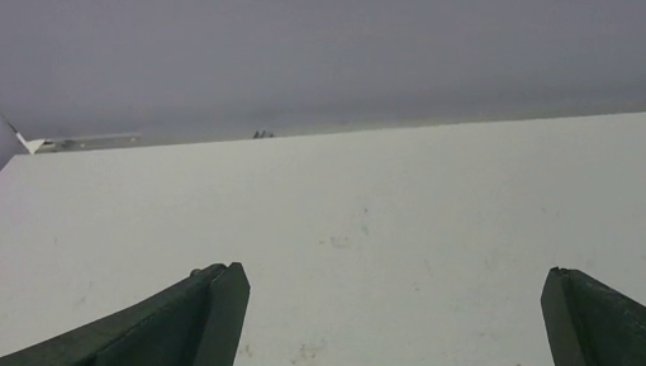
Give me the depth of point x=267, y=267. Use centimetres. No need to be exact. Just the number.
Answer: 65
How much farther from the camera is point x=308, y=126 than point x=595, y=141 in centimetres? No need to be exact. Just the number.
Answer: 21
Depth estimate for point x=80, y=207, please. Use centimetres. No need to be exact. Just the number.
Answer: 84
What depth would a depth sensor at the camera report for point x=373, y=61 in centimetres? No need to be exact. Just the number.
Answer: 77
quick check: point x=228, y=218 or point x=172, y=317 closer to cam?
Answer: point x=172, y=317
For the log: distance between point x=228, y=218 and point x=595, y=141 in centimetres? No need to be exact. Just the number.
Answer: 48
